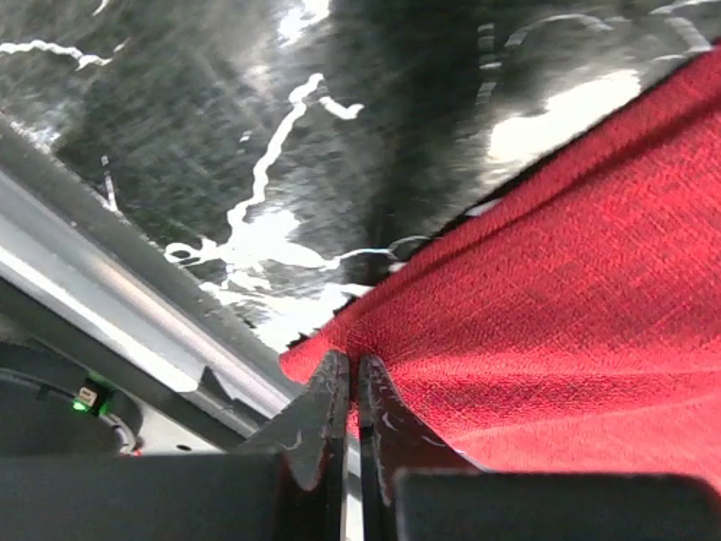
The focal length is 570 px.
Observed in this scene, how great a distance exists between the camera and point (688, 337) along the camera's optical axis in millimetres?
118

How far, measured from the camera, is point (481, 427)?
160 mm

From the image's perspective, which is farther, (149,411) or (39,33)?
(149,411)

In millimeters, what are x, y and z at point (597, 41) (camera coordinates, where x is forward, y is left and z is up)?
(88, -37, 35)

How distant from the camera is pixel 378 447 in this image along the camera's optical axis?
8.3 centimetres

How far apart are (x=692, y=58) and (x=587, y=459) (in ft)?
0.472

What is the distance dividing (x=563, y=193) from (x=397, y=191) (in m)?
0.033

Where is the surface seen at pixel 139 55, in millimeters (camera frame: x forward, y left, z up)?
(100, 39, 38)

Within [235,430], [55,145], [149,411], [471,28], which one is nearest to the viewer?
[471,28]

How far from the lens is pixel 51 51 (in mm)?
102

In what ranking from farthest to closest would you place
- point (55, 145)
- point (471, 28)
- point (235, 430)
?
point (235, 430)
point (55, 145)
point (471, 28)

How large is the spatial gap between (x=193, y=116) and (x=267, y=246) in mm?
37

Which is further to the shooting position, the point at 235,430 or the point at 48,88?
the point at 235,430

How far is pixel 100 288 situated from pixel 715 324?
0.164 meters

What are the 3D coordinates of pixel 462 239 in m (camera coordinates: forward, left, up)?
(0.123, -0.022, 0.007)

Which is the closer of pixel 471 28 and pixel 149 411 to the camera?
pixel 471 28

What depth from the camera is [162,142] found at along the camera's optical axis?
0.115 m

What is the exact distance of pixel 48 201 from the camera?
0.484 ft

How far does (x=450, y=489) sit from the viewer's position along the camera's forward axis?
0.032 m

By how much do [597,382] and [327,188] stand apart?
0.270 ft

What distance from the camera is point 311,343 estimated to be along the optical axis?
161 mm

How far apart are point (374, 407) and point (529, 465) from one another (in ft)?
0.389

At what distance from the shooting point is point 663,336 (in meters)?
0.119
